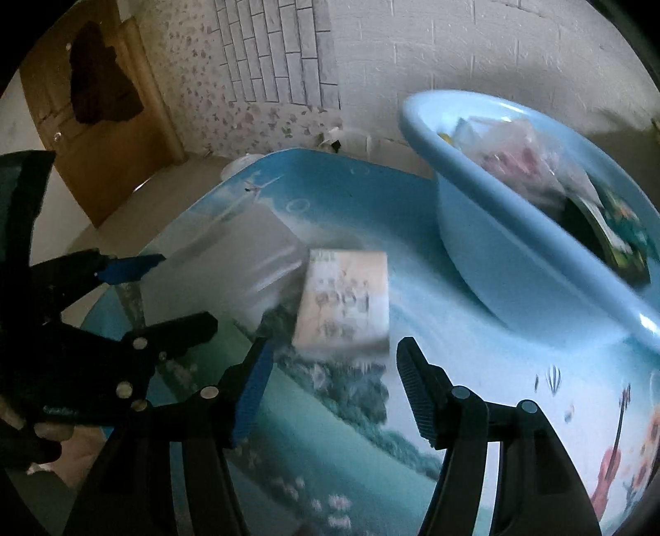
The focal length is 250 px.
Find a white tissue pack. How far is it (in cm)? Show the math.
Position in the image: (347, 297)
Opposite edges: (299, 305), (389, 307)
Size in the image = √((389 - 299)² + (307 - 305)²) = 90 px
Real size ≈ 4.6 cm
Depth = focal length × real size / size in the image = 250 × 4.6 / 90 = 12.8 cm
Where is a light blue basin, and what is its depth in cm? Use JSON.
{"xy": [516, 268], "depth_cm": 8.3}
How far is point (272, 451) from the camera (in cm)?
10.4
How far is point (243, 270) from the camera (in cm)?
16.8
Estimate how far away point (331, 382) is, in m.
0.125
